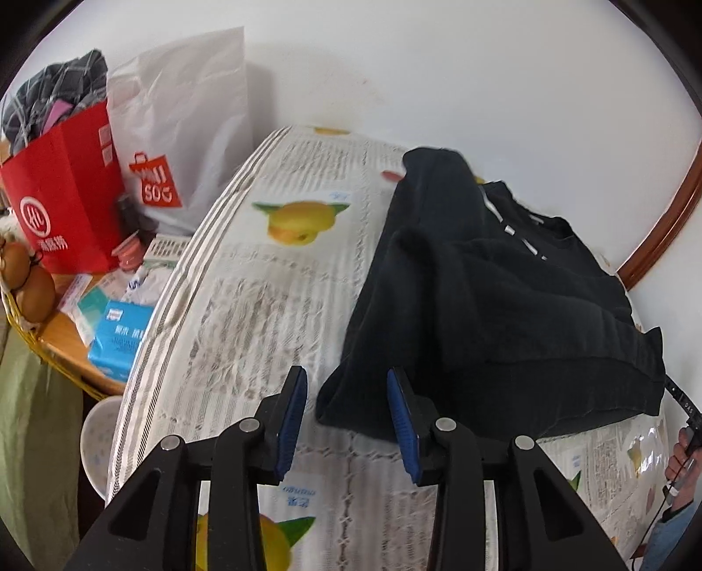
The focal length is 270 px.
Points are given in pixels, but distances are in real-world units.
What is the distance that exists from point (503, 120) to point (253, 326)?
483 millimetres

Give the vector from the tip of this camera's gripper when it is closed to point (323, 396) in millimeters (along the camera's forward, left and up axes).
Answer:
(15, 12, -17)

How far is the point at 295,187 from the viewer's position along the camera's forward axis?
25.4 cm

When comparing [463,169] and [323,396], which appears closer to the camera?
[323,396]

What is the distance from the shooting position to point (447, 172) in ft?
0.895

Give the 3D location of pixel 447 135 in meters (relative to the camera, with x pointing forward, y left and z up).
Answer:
(0.366, -0.168, 0.280)

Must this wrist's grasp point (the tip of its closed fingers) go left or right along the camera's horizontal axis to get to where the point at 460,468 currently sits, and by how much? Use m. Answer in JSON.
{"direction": "right", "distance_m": 0.030}

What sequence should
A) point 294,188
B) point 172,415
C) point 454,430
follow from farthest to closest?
point 294,188, point 172,415, point 454,430

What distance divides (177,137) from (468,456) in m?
0.414

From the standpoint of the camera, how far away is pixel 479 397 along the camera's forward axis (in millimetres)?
135

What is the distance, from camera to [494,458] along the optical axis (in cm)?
6.3

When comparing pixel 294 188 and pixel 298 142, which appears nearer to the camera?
pixel 294 188

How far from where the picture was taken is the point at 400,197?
0.832 feet

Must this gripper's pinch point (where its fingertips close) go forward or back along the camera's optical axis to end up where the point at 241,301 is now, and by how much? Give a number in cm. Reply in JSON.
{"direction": "forward", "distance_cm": 4.3}

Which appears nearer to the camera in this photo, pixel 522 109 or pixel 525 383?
pixel 525 383

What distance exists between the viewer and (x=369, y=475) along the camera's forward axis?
0.431 ft

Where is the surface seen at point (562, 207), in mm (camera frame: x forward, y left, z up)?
(427, -477, 210)

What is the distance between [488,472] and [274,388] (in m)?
0.121

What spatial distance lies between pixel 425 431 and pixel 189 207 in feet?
1.359

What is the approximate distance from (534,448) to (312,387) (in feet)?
0.405

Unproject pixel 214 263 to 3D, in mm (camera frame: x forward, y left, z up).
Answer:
(186, 100, 30)

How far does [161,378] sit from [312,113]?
1.376 ft

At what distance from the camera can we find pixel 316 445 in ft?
0.445

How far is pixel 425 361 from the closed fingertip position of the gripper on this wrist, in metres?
0.046

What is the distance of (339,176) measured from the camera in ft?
0.930

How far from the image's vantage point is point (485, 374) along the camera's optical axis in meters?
0.142

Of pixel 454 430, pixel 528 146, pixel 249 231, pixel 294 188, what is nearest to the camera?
pixel 454 430
